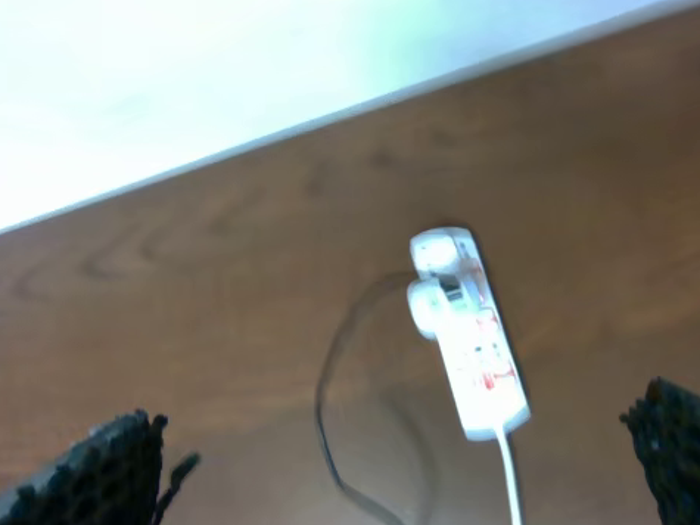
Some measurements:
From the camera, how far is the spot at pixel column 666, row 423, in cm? 7.7 cm
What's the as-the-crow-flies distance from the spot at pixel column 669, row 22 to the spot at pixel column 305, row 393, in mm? 605 mm
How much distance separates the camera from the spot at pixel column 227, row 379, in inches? 22.2 in
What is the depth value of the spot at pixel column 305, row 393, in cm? 53.2 cm
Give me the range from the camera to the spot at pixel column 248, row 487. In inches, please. 20.4 in
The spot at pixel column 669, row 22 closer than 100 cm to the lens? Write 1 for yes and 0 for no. 1
